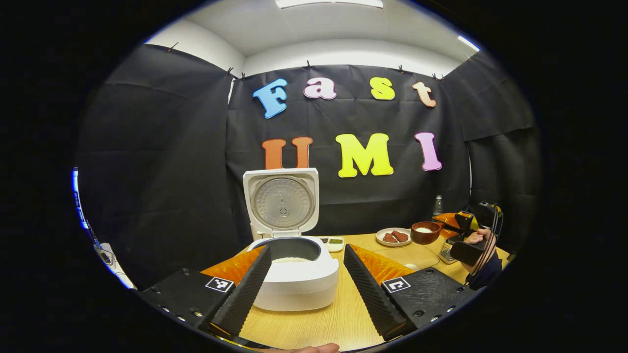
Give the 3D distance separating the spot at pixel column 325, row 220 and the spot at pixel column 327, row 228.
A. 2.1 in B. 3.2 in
A.
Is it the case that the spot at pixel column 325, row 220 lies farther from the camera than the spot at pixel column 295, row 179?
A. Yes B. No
A.
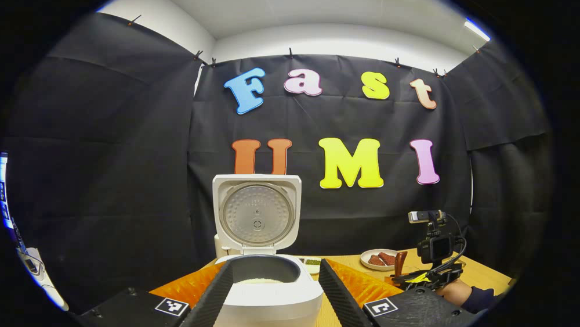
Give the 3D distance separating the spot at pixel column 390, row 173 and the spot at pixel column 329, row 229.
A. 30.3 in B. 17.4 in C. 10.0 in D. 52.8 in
B.
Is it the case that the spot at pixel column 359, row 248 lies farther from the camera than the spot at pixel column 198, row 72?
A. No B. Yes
A.
